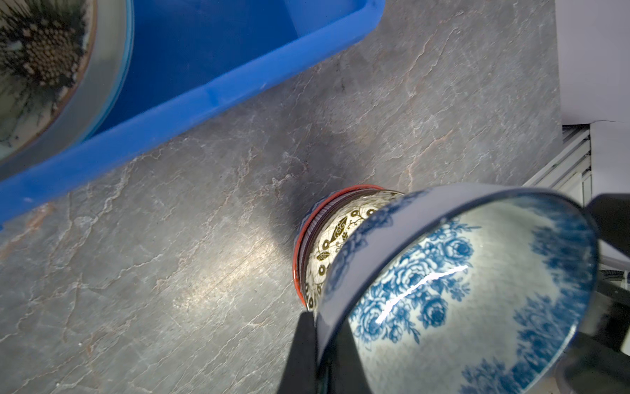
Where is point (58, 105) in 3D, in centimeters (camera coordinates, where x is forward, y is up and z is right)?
(12.1, 4.3, -13.0)

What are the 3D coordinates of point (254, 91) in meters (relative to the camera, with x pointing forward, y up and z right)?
(0.115, 0.048, -0.029)

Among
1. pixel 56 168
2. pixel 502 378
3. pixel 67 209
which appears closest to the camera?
pixel 56 168

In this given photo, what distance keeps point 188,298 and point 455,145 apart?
33.8 centimetres

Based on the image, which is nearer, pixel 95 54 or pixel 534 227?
pixel 534 227

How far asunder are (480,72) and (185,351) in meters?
0.438

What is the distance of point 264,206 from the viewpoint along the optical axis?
8.93 inches

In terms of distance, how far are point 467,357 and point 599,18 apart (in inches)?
17.72

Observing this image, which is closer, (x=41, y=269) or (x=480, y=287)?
(x=480, y=287)

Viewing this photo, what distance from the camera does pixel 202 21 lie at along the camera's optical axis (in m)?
0.176

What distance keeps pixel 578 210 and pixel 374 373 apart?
10.9 centimetres

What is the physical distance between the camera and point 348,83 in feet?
0.764

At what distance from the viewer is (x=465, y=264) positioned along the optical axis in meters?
0.129

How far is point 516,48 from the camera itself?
309mm

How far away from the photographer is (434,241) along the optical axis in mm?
127

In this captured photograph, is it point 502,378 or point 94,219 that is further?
point 94,219

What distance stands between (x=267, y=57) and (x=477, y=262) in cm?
14.4

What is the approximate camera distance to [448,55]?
27.1 centimetres

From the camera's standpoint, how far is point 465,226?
119 millimetres

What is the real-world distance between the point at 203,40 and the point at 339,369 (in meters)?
0.212

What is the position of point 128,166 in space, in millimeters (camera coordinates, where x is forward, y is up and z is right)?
(183, 22, -142)

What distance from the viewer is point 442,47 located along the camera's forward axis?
0.869 feet

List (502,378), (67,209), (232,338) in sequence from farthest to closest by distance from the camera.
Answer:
(232,338)
(67,209)
(502,378)
